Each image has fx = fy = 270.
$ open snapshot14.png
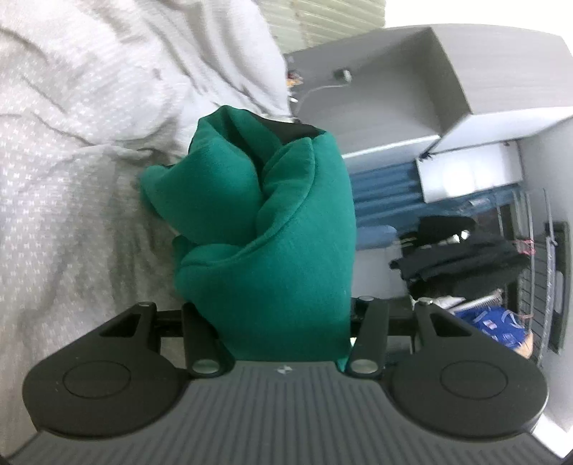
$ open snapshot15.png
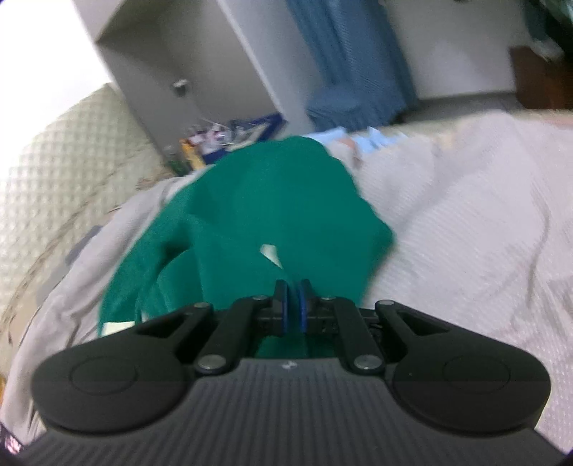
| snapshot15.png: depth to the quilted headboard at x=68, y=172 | 73 centimetres. |
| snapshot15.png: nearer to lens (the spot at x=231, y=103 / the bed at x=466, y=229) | The bed at x=466, y=229. |
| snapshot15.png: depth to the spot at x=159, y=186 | 71 centimetres. |
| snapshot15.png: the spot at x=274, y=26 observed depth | 123 centimetres. |
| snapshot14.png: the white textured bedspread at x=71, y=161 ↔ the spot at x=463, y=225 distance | 205 centimetres. |
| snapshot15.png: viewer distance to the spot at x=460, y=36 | 123 centimetres. |
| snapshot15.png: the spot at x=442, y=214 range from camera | 24 centimetres. |
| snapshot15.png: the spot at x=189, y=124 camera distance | 129 centimetres. |
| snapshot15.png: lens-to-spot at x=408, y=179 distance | 31 centimetres. |
